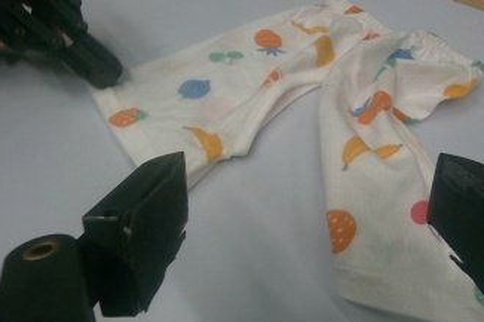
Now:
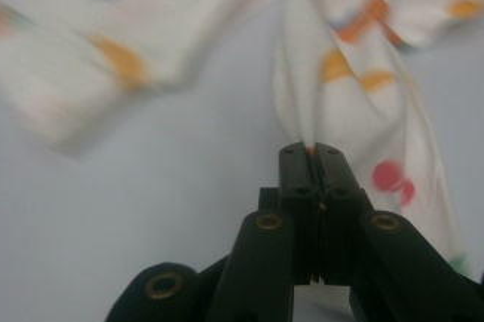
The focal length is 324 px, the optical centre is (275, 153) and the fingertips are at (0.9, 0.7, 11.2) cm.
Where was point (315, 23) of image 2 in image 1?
[337, 116]
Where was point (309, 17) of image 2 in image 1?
[333, 112]
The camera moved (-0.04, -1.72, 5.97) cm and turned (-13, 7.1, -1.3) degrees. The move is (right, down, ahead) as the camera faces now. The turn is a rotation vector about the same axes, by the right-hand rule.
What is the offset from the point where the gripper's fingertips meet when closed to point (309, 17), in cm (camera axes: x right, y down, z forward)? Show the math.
Match in image 1: (333, 112)
Lens distortion: small, but the shift is too small to rely on once the turn is undone
Depth by eye ≈ 17.3 cm
Right of the camera = (x - centre x) × depth / focal length = (309 - 275) × 17.3 / 324 = 1.8 cm
Down from the camera = (y - centre y) × depth / focal length = (17 - 153) × 17.3 / 324 = -7.3 cm
Offset = (right, down, depth) - fingertips = (1.8, -7.3, 17.3) - (0.9, 0.7, 11.2) = (0.9, -8.0, 6.1) cm
Is that point where the fingertips would close? no
